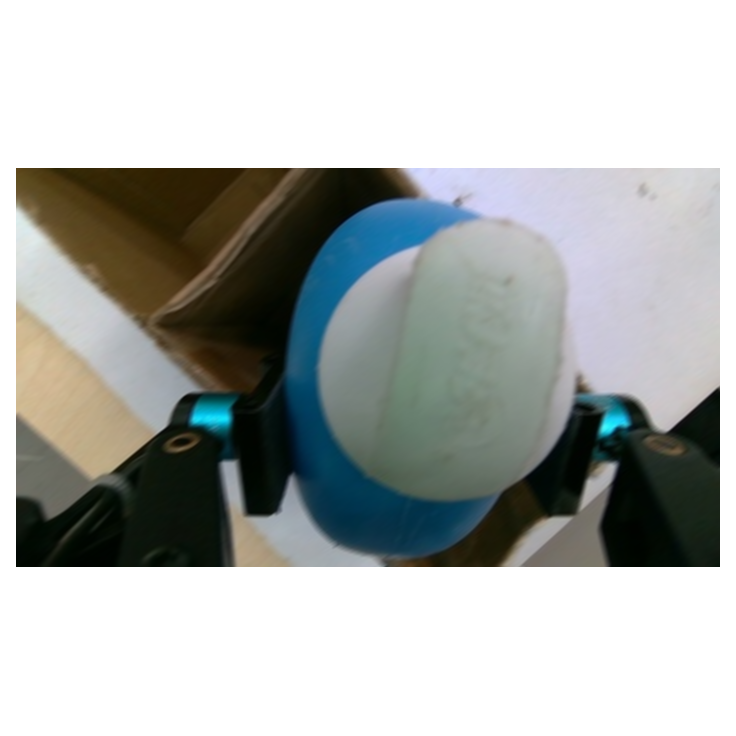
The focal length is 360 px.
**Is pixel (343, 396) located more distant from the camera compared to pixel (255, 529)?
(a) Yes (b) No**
(b) No

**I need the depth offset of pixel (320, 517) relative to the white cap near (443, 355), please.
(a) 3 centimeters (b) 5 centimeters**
(a) 3 centimeters

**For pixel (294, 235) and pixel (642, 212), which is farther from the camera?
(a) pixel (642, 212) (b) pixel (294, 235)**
(a) pixel (642, 212)

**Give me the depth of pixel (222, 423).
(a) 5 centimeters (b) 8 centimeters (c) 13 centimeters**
(b) 8 centimeters

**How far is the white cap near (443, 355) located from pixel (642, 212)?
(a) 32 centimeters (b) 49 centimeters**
(a) 32 centimeters

